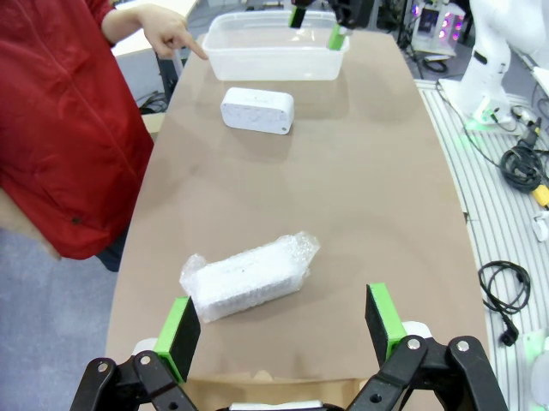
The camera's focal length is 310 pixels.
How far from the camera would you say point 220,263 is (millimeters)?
About 389 mm

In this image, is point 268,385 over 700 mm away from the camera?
No

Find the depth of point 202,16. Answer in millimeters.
About 2721 mm

